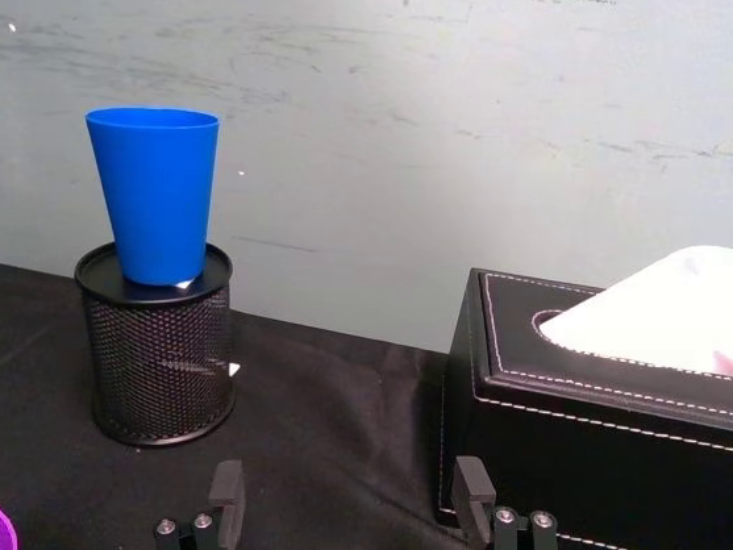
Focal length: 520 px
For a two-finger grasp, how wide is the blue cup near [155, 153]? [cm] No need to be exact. 5 cm
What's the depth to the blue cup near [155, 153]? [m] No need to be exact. 0.23 m
